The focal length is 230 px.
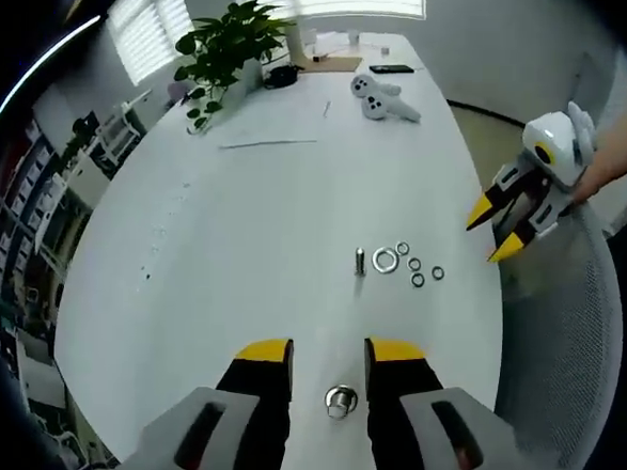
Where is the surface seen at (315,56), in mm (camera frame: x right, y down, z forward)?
(-1, -766, 743)

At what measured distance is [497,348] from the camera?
19.2 cm

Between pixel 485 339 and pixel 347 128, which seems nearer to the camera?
pixel 485 339

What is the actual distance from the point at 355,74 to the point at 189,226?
691mm

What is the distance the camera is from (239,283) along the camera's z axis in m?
0.310

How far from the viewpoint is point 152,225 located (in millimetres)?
416

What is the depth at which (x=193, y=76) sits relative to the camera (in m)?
0.497

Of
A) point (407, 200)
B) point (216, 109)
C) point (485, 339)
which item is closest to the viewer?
point (485, 339)

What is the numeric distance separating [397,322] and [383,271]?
0.069 meters

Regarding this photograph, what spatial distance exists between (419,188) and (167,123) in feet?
3.286

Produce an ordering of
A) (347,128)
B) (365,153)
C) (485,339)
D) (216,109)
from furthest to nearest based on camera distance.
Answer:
(216,109) > (347,128) > (365,153) > (485,339)

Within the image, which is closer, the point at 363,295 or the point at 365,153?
the point at 363,295

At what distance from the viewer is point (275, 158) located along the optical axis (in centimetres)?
43.3

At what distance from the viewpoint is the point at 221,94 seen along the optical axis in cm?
57.5

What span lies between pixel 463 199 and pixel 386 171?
0.143 metres

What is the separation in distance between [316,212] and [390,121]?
0.959ft

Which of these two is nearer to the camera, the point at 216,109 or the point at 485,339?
the point at 485,339

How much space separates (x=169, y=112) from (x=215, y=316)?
107.1cm

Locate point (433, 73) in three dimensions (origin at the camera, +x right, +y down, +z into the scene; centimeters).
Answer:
(111.0, -155.1, 150.4)

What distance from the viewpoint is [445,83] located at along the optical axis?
1.534 meters

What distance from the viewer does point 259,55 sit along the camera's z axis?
22.24 inches

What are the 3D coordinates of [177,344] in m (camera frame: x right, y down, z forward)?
(-0.213, 0.168, 0.274)

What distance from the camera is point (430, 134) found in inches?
15.85
